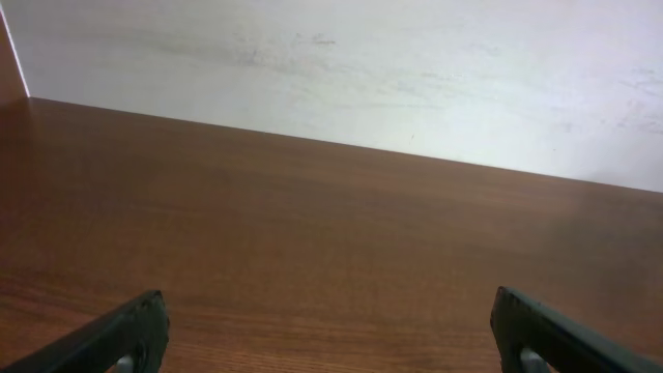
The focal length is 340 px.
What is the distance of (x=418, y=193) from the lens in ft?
1.68

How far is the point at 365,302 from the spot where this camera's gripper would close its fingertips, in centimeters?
23.6

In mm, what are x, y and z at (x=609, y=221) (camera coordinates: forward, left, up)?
(525, -436, -54)

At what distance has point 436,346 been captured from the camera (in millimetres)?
287

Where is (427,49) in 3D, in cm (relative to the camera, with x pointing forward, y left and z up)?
(53.8, -15.1, 22.2)

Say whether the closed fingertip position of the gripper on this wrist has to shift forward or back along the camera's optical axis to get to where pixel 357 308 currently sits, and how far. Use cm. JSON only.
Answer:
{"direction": "forward", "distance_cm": 21.5}

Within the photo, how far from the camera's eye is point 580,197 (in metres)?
0.58

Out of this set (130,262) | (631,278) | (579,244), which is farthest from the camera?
(579,244)

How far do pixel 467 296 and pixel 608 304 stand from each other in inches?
6.52

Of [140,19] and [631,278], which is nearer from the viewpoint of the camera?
[631,278]

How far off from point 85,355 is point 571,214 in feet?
2.04

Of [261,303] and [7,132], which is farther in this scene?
[7,132]

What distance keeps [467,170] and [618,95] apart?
0.27 m

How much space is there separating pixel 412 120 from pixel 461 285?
0.33m

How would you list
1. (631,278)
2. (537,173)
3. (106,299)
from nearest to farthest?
(106,299) < (631,278) < (537,173)

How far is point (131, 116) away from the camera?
0.59 m

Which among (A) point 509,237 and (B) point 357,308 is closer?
(B) point 357,308

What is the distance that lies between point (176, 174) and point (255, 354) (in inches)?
11.46

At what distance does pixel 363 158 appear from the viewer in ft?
1.92

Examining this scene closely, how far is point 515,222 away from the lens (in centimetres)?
47.9

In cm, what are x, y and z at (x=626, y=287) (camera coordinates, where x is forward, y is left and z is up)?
(39.2, -34.5, -11.8)

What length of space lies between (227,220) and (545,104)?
554 mm

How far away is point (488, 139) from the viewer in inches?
24.03

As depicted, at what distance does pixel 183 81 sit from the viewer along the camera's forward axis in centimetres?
57.8

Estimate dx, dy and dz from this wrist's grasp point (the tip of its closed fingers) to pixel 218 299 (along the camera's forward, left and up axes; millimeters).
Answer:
(199, 100, -65)

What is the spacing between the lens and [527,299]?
0.269 feet

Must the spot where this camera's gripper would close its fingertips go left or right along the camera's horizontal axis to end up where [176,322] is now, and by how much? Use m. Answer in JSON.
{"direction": "left", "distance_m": 0.126}
